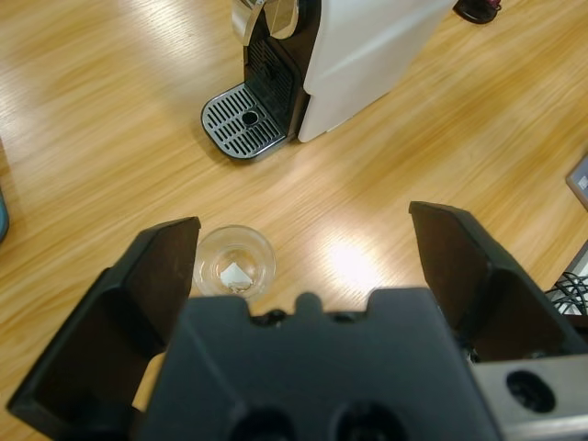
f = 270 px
Input: What distance separates point (283,62) from the camera (inches)?
Output: 9.5
Input: Point (444,141) or point (109,97), farther from camera?
Output: point (444,141)
Input: Check: point (115,216) nearer than 6 inches to camera?
Output: no
Input: What distance is point (76,159) from the camera at (inches)?
Output: 11.7
Input: depth of point (14,36)
Answer in inches.
Output: 12.0
Input: Checking: how far is point (444,141) from point (109,97) (inches)?
Output: 17.5
Input: Estimate depth: point (425,89). Answer in inches.
Output: 16.3
Input: Let me check the distance from point (283,62) to point (115,216). Answer in inches.
Output: 9.2
